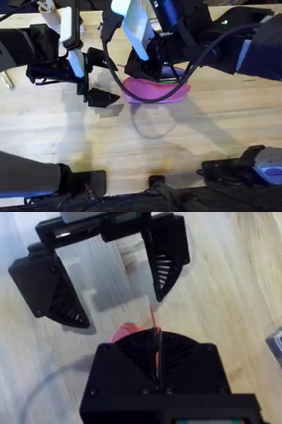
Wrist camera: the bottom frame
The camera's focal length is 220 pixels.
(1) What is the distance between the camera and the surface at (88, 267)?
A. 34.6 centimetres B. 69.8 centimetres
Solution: A
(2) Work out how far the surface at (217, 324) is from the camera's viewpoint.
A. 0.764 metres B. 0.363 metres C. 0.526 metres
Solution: B
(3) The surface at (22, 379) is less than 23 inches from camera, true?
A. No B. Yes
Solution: B
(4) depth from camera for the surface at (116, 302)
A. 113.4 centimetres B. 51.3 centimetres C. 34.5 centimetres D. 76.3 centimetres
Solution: C
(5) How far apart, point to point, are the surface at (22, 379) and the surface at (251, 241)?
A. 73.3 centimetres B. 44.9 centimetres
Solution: B
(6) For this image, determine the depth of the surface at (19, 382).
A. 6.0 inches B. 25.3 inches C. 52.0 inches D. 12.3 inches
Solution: D
